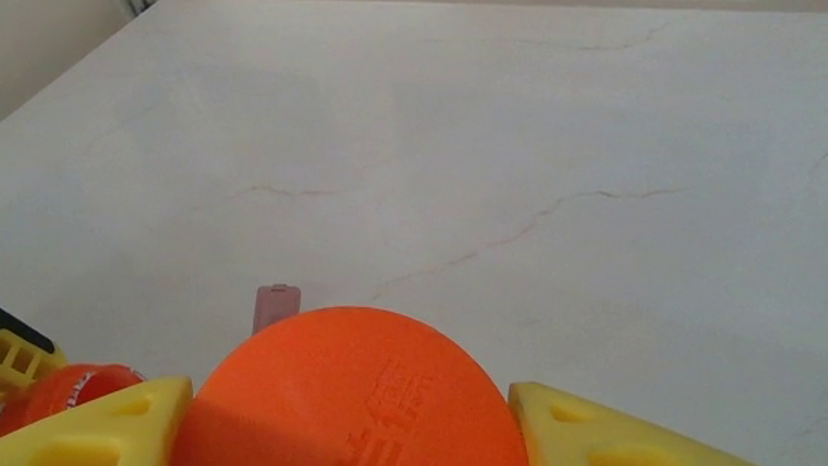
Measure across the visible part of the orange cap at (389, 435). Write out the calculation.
Physical size ~ 4.7 cm
Edge pixels: (177, 435), (521, 435)
Size in pixels = 521 - 177 = 344 px
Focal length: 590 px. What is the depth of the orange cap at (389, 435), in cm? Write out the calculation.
Distance = focal length * physical size / size in pixels = 590 * 4.7 / 344 = 8.1 cm
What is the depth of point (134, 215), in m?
0.488
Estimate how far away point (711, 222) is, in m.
0.338
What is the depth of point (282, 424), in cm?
7.9
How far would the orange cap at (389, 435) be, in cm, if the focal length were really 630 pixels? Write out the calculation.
Distance = focal length * physical size / size in pixels = 630 * 4.7 / 344 = 8.6 cm
